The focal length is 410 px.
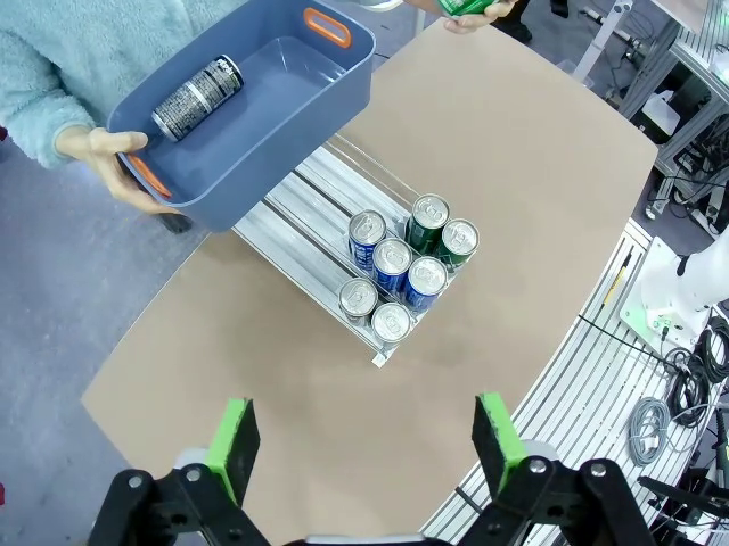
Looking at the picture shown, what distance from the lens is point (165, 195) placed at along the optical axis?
1.244ft

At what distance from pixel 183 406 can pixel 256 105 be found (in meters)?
0.489

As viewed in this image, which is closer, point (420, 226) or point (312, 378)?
point (420, 226)

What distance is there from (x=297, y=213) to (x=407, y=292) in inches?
9.93

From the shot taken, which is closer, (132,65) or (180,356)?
(132,65)

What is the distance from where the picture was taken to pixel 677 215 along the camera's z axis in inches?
65.16

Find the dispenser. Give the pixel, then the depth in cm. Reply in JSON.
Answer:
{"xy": [325, 193], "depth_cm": 70.3}

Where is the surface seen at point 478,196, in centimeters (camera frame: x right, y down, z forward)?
(20.0, -14.4, 70.8)

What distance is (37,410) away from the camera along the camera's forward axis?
55.14 inches

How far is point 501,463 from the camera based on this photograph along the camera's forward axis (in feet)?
0.334

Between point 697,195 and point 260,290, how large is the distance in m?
2.026

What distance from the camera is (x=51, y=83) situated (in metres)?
0.445

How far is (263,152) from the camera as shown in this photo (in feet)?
1.248

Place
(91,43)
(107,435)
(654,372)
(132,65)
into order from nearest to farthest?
(91,43)
(132,65)
(107,435)
(654,372)

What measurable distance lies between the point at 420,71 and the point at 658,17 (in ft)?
9.354

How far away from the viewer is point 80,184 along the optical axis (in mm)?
1698

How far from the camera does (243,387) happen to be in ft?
2.062

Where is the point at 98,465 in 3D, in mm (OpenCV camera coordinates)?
(-1155, 816, 1361)
